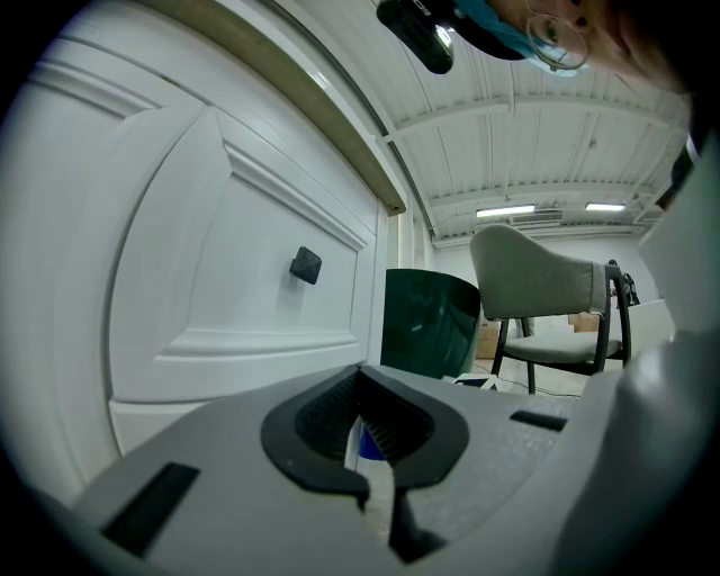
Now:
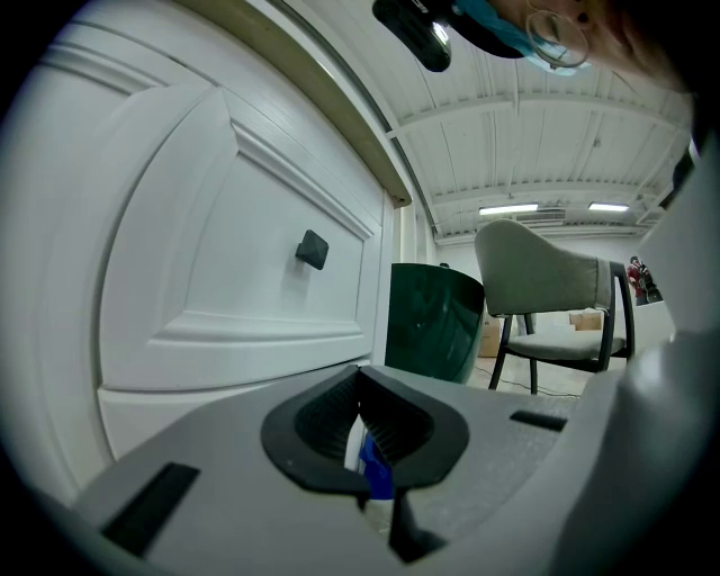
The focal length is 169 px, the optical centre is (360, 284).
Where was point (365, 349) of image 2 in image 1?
[359, 357]
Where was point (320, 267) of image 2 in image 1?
[313, 281]
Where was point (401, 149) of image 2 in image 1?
[397, 153]
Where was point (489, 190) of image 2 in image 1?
[486, 192]
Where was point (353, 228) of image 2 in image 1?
[347, 240]
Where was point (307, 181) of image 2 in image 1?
[300, 198]
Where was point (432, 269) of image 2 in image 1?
[428, 273]
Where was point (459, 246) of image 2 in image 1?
[457, 249]
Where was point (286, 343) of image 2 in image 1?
[282, 355]
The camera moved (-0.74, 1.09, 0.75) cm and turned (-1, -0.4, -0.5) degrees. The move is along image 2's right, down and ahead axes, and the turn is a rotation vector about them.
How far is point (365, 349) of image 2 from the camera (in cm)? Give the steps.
Match in image 1: (359, 357)
Lens distortion: small
Without the rotation = (359, 357) rotated by (1, 0.4, 0.5) degrees = (360, 354)
Shift in x = 360 - 365 = -5 px, too small to triangulate
Estimated depth ≈ 24.6 cm
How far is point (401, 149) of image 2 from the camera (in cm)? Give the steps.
Match in image 1: (397, 153)
Lens distortion: too large to triangulate
Estimated depth ≈ 209.2 cm
